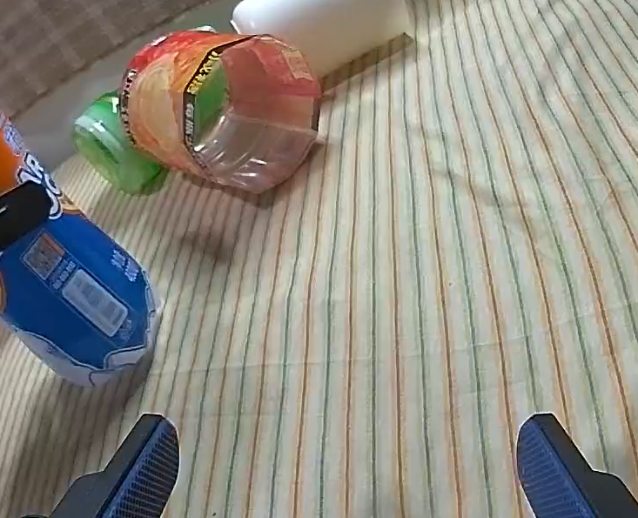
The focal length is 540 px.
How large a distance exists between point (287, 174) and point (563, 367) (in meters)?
0.172

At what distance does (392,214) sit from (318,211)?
0.126ft

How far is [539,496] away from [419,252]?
0.402 ft

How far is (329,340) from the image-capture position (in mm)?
199

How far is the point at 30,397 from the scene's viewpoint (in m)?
0.260

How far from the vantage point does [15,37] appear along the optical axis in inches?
15.29

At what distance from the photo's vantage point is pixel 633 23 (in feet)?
0.754

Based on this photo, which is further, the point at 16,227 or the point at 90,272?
the point at 90,272

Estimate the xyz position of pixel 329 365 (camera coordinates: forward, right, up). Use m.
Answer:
(0.192, 0.004, -0.038)

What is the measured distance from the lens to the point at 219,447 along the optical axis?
18.9 centimetres

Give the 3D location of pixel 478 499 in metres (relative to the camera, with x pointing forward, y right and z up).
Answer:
(0.138, 0.045, -0.069)

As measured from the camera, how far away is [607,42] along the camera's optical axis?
0.752 feet

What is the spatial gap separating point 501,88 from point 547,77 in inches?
0.94

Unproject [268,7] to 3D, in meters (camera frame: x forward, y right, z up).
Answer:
(0.288, -0.031, 0.147)

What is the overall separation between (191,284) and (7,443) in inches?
5.55

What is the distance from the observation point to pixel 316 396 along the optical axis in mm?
186

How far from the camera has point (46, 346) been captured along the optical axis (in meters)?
0.202

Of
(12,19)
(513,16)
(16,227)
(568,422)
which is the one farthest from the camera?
(12,19)

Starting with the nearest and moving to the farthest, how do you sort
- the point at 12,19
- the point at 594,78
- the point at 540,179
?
the point at 540,179, the point at 594,78, the point at 12,19

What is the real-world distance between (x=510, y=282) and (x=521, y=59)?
0.449 feet

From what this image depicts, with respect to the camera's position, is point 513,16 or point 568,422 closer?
point 568,422

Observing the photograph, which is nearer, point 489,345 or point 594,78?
point 489,345

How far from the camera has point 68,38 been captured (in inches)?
15.58
